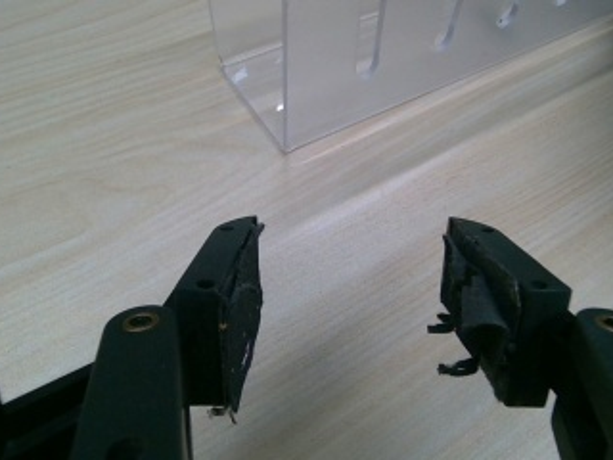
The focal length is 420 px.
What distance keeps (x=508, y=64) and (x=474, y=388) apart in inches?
6.86

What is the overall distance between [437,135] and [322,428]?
0.137 metres

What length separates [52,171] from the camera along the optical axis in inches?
6.86

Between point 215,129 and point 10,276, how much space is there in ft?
0.321

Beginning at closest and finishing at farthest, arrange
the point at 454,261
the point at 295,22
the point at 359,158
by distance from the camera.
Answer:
the point at 454,261 → the point at 295,22 → the point at 359,158

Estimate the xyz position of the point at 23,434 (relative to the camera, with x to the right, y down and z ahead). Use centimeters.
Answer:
(-4.1, 3.0, 6.2)

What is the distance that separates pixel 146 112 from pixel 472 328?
171mm

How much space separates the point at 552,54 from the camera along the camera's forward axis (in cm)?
22.7

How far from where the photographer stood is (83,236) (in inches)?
6.28

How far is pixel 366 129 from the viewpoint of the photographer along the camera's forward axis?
19.3 cm

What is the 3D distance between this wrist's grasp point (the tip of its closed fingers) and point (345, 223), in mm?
55

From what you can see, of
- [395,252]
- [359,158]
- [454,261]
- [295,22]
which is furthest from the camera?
[359,158]

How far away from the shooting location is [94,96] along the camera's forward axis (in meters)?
0.197

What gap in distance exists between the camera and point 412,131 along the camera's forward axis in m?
0.194

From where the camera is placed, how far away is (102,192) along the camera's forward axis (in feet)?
0.558

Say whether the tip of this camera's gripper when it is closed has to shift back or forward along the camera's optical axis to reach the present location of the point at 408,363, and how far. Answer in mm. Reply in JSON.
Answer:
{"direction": "forward", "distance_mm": 26}

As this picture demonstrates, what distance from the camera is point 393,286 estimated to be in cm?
15.4

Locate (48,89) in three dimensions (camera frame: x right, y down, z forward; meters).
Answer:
(-0.121, -0.066, 0.198)

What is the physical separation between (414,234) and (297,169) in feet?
0.186

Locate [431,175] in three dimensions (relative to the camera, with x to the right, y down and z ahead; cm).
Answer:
(5.5, -2.4, 18.1)

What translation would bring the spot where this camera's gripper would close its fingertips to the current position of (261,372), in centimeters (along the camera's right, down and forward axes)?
(-2.8, 3.9, 2.4)

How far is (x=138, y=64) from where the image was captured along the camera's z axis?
21.0 centimetres

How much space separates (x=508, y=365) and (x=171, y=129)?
16.6 cm

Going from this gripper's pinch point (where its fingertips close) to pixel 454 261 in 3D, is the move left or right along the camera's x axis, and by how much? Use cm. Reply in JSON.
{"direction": "right", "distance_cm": 2.2}

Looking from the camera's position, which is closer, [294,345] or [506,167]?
[294,345]

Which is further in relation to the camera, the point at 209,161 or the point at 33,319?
the point at 209,161

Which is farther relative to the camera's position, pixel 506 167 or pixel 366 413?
pixel 506 167
